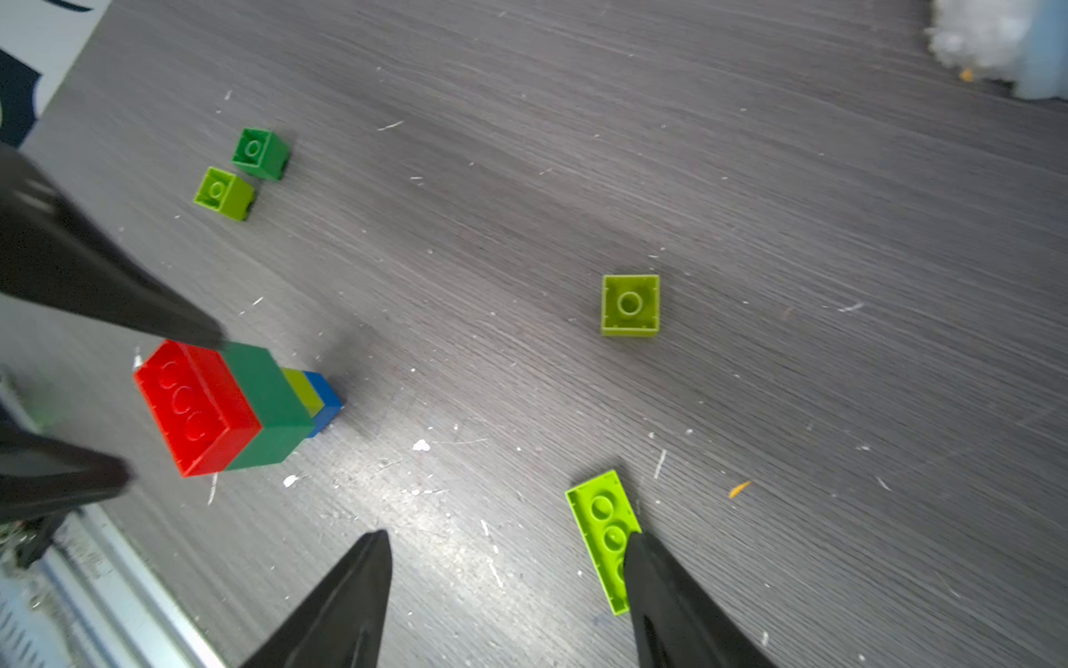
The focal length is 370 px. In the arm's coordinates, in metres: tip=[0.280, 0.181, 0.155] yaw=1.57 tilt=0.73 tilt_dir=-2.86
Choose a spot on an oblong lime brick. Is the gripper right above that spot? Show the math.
Oblong lime brick: at (601, 521)
Going straight down, the gripper lands at: (574, 481)
Gap right in the image ≈ 0.016 m
Gap up in the image ≈ -0.018 m
Image right, in the arm's axes = (cos(yaw), sin(yaw)) = (cos(1.57), sin(1.57)) = (0.001, 1.000)
Image up, in the arm's axes = (-sin(yaw), cos(yaw)) = (-1.000, 0.001)
Move = gap right * image right + gap up * image up = 0.016 * (0.001, 1.000) + (-0.018) * (-1.000, 0.001) = (0.018, 0.016) m
New position = tip + move = (0.280, 0.181) + (0.018, 0.016) = (0.298, 0.197) m
Length of the move = sqrt(0.018^2 + 0.016^2) = 0.024 m
Lined up (within 0.02 m)? 0.024 >= 0.02, so no
